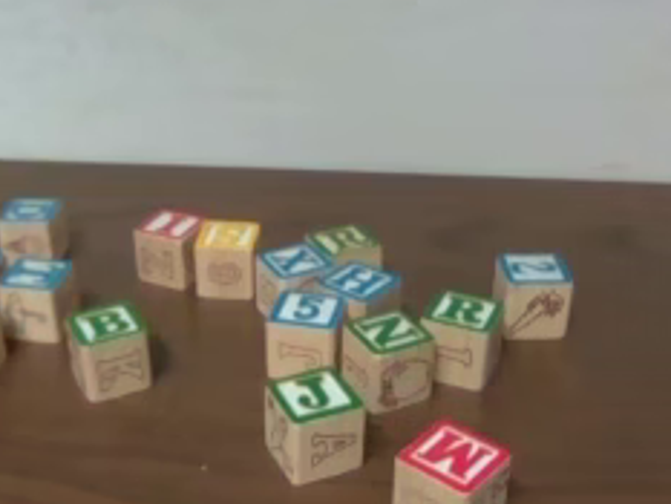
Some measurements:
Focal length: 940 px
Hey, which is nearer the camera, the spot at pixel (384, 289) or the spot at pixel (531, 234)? the spot at pixel (384, 289)
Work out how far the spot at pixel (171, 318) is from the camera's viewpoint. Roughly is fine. 46 centimetres
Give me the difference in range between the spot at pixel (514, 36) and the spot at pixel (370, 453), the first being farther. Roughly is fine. 21 centimetres
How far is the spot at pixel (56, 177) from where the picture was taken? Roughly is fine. 62 centimetres
